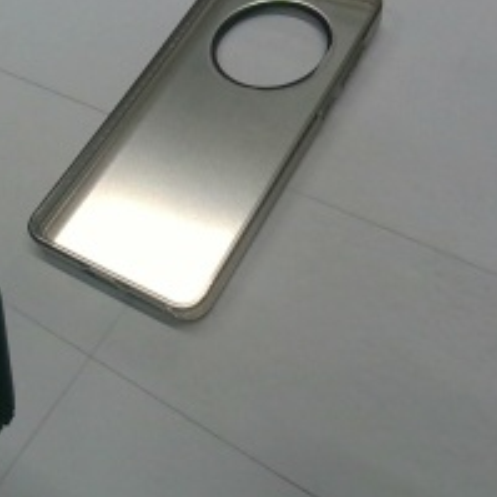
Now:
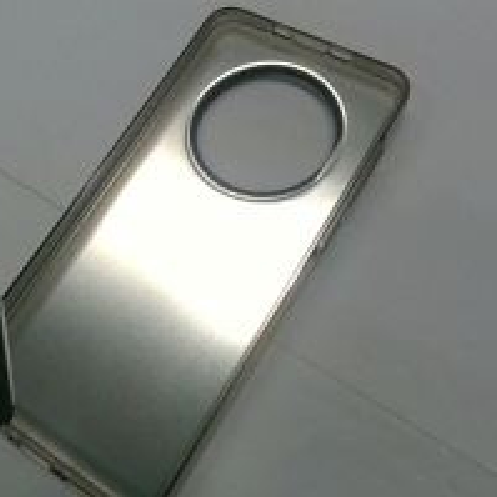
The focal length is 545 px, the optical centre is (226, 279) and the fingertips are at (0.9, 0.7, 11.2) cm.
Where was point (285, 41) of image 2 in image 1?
out of view
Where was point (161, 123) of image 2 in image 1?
[187, 45]
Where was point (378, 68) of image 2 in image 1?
out of view
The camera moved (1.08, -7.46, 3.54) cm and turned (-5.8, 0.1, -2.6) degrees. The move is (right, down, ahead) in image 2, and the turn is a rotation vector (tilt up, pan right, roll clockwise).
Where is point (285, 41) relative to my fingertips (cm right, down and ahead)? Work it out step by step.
Same point in image 1: out of view, so can't triangulate
Estimated depth: about 20.7 cm
Right of the camera = (x - centre x) * depth / focal length = (285 - 226) * 20.7 / 545 = 2.2 cm
Down from the camera = (y - centre y) * depth / focal length = (41 - 279) * 20.7 / 545 = -9.0 cm
From the fingertips = (right, down, depth) - fingertips = (2.2, -9.0, 20.7) - (0.9, 0.7, 11.2) = (1.3, -9.7, 9.5) cm
Between the fingers? no
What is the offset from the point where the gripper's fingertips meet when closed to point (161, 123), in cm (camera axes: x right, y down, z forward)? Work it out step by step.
Same point in image 1: (187, 45)
Lens distortion: small
With the camera's turn undone = (187, 45) rotated by (5.8, -0.1, 2.6) degrees = (197, -25)
Shift in y = -25 - 123 = -148 px
Pixels from centre = -25 - 279 = -304 px
Depth = (focal length * move down - pixels from centre * move ahead) / shift = (545 * (-7.46) - (-304) * 3.54) / (-148) = (-4065.7 - (-1076.16)) / (-148) = -2989.54 / (-148) = 20.2 cm
Right of the camera = (x - centre x) * depth / focal length = (161 - 226) * 20.2 / 545 = -2.4 cm
Down from the camera = (y - centre y) * depth / focal length = (123 - 279) * 20.2 / 545 = -5.8 cm
From the fingertips = (right, down, depth) - fingertips = (-2.4, -5.8, 20.2) - (0.9, 0.7, 11.2) = (-3.3, -6.5, 9.0) cm
Between the fingers? no
